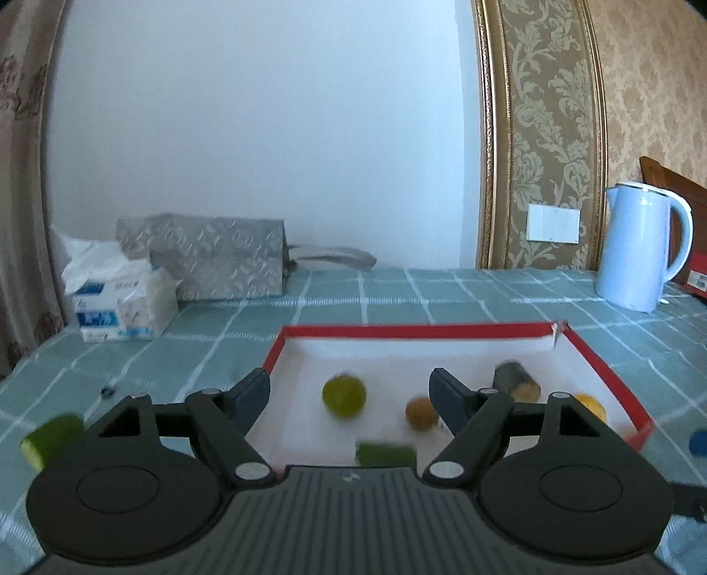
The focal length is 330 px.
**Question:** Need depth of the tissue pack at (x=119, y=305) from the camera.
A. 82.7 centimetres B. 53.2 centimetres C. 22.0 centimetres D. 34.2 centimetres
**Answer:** D

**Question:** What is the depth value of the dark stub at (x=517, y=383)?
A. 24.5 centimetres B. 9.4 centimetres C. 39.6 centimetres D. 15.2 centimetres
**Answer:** A

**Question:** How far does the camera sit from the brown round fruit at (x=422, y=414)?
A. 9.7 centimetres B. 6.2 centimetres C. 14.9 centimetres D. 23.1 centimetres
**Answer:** D

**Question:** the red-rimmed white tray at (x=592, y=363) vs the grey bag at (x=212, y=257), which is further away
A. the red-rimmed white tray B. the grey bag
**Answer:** B

